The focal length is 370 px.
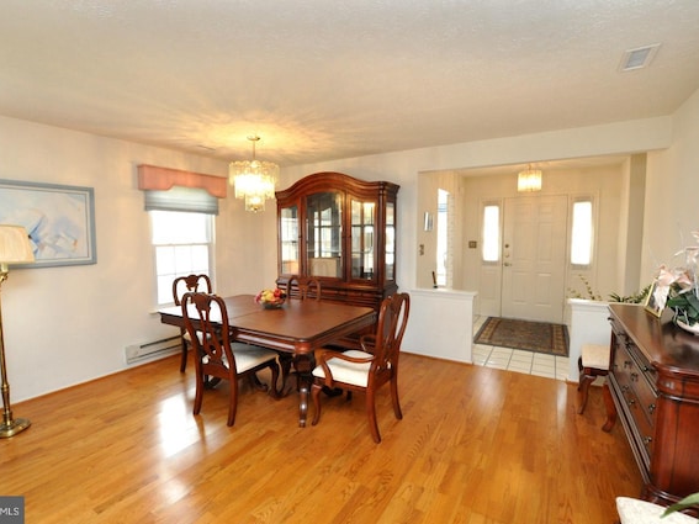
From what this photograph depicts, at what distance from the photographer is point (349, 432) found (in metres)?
2.58

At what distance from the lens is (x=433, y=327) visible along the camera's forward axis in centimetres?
415

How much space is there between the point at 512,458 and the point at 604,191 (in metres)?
4.48

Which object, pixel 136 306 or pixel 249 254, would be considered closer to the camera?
pixel 136 306

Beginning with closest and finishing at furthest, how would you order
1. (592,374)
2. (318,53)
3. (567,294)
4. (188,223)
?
(318,53), (592,374), (188,223), (567,294)

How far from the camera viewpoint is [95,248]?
3338mm

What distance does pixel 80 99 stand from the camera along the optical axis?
7.98 feet

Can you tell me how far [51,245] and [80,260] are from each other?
0.84ft

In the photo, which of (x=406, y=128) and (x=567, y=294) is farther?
(x=567, y=294)

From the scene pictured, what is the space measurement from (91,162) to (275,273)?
8.23ft

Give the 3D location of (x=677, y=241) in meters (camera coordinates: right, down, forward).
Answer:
(2.28, -0.15, 2.69)

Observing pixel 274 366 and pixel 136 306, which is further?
pixel 136 306

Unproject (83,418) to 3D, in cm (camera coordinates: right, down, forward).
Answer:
(-200, 118, 270)

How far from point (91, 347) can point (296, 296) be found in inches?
83.2

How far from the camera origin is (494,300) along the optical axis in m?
6.21

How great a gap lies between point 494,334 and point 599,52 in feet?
12.6

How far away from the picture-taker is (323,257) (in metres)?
4.32

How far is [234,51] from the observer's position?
186cm

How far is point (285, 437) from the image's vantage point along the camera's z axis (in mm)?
2505

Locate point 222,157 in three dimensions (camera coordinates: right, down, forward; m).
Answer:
(-1.51, -1.24, 4.32)

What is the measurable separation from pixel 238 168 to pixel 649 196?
3571 millimetres

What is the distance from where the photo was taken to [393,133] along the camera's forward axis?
342cm

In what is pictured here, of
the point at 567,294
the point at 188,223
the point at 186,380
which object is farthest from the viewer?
the point at 567,294
